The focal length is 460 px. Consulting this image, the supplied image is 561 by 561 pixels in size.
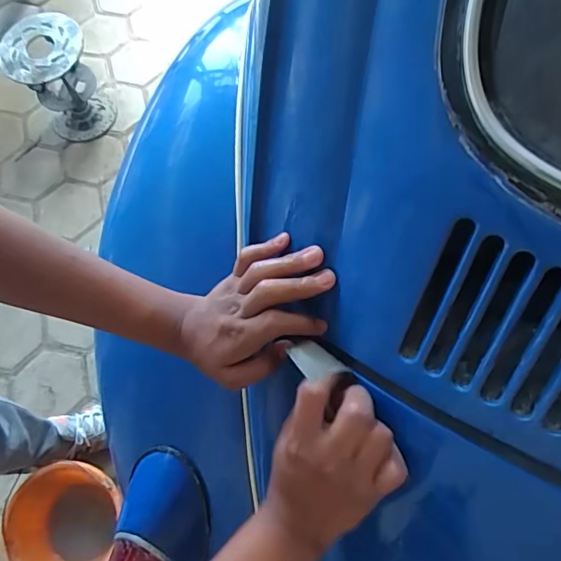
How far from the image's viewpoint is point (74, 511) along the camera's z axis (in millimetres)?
995

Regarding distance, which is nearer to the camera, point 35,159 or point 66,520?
point 66,520

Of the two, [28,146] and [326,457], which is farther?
[28,146]

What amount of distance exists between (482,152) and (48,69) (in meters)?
1.436

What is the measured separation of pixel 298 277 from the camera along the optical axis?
0.337 meters

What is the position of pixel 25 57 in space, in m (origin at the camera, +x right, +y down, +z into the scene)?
(-0.749, -0.653, 1.373)

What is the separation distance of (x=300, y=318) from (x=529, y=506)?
0.581 metres

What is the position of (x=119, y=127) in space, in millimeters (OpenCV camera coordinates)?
(-546, -514, 1576)

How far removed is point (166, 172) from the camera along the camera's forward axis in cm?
84.1

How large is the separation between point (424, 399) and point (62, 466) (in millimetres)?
938

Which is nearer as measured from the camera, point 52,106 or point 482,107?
point 482,107

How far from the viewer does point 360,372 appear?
328 mm

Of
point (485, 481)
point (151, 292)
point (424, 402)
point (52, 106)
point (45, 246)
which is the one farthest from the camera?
point (52, 106)

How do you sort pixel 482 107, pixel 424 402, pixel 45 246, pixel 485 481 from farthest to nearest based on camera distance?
1. pixel 485 481
2. pixel 45 246
3. pixel 424 402
4. pixel 482 107

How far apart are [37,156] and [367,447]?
64.66 inches

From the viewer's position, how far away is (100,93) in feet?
5.303

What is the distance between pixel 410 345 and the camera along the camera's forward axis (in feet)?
0.980

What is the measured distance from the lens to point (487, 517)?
71.5 cm

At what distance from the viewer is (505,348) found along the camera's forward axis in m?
0.263

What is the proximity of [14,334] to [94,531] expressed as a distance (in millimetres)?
607

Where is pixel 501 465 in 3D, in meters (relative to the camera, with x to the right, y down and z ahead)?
(0.348, 0.293, 0.725)

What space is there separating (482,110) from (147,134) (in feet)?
2.220

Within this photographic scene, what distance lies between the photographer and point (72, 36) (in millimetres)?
1386
